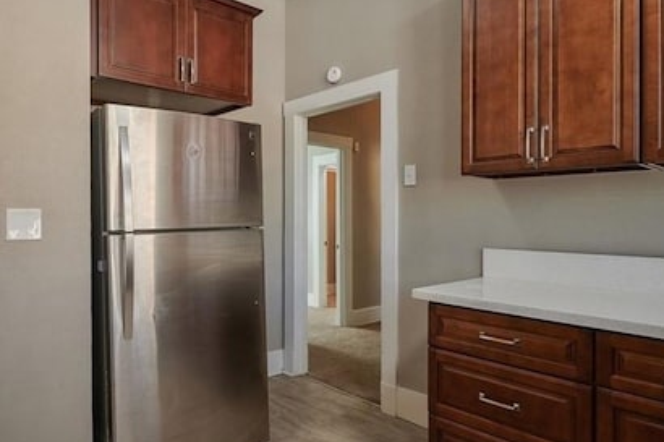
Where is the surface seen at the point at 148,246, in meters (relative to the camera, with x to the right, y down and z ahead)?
(-0.80, 0.11, 1.92)

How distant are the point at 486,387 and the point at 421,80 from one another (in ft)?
5.68

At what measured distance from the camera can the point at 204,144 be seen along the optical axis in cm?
212

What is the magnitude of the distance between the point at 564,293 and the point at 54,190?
2090 mm

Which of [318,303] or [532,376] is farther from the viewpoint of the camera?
[318,303]

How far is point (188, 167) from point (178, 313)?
66 centimetres

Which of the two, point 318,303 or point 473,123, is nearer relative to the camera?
point 473,123

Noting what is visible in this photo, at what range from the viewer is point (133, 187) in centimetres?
187

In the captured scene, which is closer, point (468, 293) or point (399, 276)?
point (468, 293)

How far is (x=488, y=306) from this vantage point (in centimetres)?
182

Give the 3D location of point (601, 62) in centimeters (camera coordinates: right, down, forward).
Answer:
(98, -59, 185)

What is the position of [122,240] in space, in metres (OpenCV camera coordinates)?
(-0.88, 0.08, 1.85)

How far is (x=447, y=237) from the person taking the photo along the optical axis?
271 cm

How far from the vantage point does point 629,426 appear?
1.55 metres

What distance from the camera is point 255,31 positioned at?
3437mm

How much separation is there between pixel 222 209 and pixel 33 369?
1.03 m

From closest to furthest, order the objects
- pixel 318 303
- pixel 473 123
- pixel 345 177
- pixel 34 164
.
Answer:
pixel 34 164 < pixel 473 123 < pixel 345 177 < pixel 318 303

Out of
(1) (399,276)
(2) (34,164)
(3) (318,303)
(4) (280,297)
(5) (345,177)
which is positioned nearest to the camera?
(2) (34,164)

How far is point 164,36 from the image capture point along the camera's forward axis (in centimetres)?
228

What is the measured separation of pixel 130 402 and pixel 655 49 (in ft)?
7.80

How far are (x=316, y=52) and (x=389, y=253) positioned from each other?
5.16 ft

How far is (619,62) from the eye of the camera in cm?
182

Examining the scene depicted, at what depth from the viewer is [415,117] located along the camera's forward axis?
2.84 m
